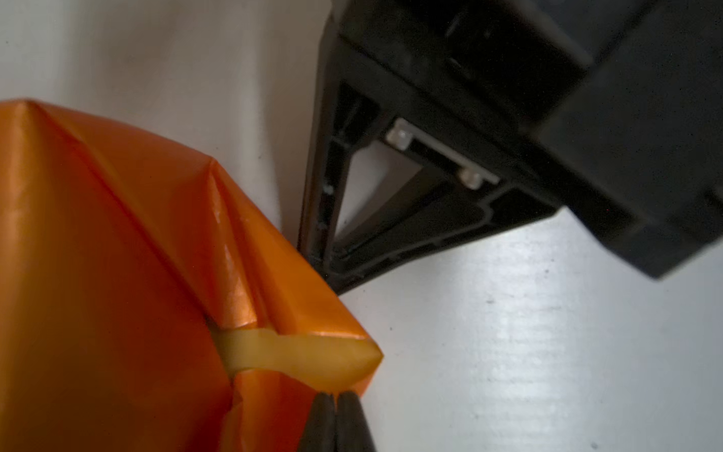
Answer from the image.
<question>In three-dimensional space, how far apart are the spot at pixel (227, 334) and the spot at pixel (247, 141), in metres? No need to be exact. Leave out the unit.</question>
<answer>0.07</answer>
<question>how far between the spot at pixel (452, 304) and the spot at pixel (324, 359)
Give it in metres. No need to be exact. Leave out the unit.</question>
<answer>0.05</answer>
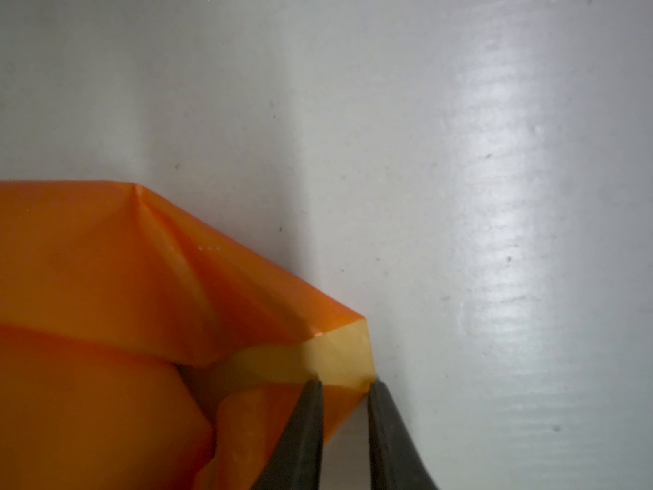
<question>In three-dimensional space, how far apart are the spot at pixel (440, 224) and the spot at pixel (152, 341), in metres? No need to be exact. Leave out the unit.</question>
<answer>0.09</answer>
<question>how far between the spot at pixel (614, 34) and the spot at pixel (636, 385)
Give it in metres. No need to be exact. Leave out the unit.</question>
<answer>0.10</answer>
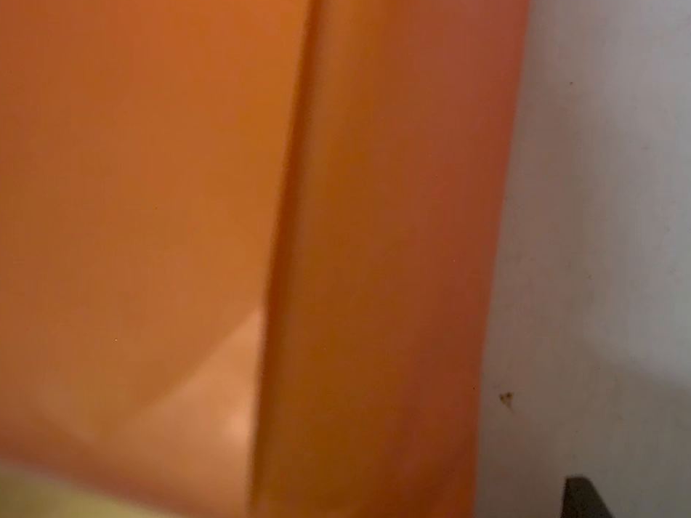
<question>In three-dimensional space, how far apart are the spot at pixel (35, 7) and the spot at pixel (634, 403), in metres? No need to be exact. Leave out the unit.</question>
<answer>0.11</answer>
<question>how far between the spot at pixel (584, 246) and the spot at pixel (595, 120)
Give it in metres. No need to be exact. Leave out the unit.</question>
<answer>0.03</answer>
